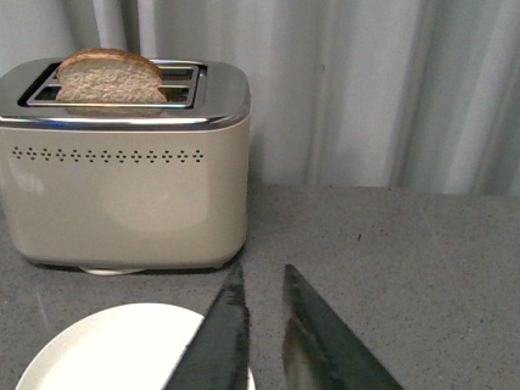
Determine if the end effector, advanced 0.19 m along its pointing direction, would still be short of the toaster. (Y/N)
Y
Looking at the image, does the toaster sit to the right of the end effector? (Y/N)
N
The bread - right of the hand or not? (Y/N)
N
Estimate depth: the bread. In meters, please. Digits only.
0.428
